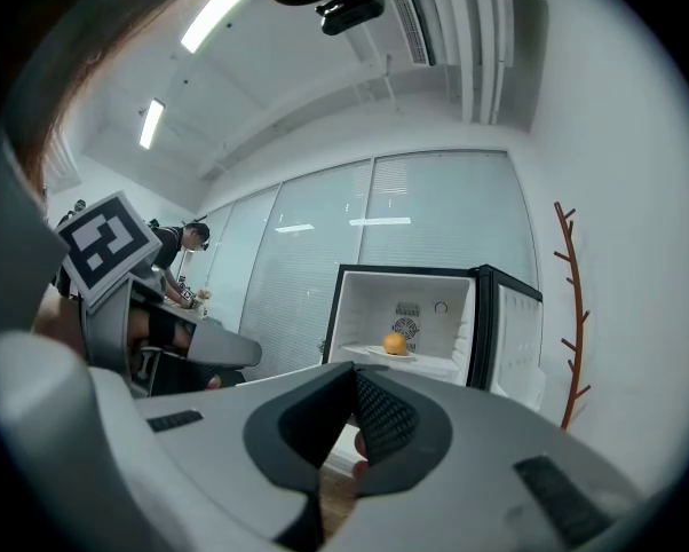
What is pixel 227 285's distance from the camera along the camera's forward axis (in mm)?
1726

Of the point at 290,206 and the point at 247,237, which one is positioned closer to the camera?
the point at 290,206

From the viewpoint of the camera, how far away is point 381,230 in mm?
1067

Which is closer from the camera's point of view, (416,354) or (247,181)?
(416,354)

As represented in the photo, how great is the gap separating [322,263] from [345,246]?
201 millimetres

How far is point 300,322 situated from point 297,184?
53.55 inches

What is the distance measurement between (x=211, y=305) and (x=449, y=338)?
2400mm

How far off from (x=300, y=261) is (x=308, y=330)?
519mm

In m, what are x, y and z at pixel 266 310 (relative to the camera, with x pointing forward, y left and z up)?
(1.332, 0.643, -0.284)

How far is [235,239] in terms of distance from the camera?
1910 mm

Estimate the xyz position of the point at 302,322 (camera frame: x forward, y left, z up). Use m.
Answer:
(1.143, 0.288, -0.317)

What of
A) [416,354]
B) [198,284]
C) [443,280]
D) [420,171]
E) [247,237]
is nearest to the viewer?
[443,280]

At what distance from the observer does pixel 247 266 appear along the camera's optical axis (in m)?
1.618

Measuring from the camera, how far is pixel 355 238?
113.7 cm

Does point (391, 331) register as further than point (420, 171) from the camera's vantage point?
No

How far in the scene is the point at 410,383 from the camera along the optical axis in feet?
0.248

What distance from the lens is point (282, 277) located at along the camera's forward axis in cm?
134.6

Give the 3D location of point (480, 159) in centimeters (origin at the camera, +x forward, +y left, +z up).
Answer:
(87.2, -94.1, 82.5)

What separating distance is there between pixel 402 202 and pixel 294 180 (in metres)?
1.234

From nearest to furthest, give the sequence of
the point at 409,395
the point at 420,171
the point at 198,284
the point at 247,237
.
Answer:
the point at 409,395, the point at 420,171, the point at 247,237, the point at 198,284

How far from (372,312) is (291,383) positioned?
0.602 metres

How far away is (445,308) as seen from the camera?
1.758 ft

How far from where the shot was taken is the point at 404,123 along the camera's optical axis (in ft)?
4.066
